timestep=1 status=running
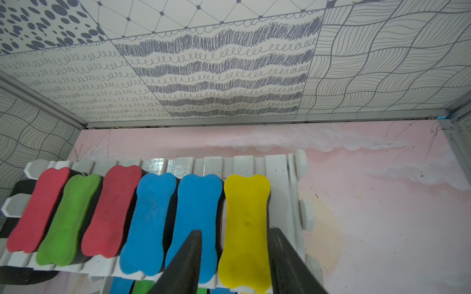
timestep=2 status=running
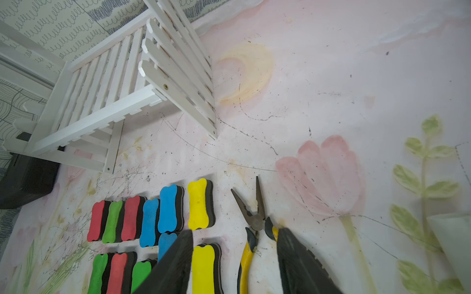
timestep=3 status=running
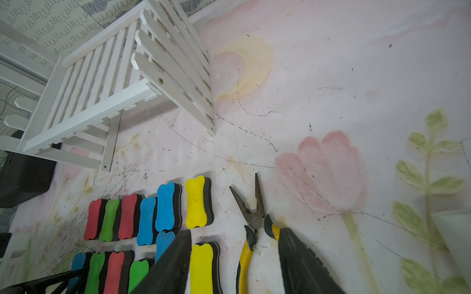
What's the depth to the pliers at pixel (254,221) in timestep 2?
22.6 cm.

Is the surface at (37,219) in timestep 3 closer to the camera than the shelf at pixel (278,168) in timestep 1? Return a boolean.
False

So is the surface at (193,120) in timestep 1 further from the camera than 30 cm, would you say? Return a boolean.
True

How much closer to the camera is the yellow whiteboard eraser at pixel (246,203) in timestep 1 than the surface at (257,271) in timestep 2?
9.0 cm.

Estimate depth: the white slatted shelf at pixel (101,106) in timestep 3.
21.3 cm.

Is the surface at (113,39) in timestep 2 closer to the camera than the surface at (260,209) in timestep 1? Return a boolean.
False

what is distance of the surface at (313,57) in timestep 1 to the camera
33.8 cm.

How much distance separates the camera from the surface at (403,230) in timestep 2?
17.5 cm.

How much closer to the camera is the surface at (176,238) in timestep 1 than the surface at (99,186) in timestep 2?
28.2 cm.

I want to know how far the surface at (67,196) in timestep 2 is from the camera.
44.3 cm.

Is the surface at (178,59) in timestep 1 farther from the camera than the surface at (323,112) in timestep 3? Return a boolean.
True

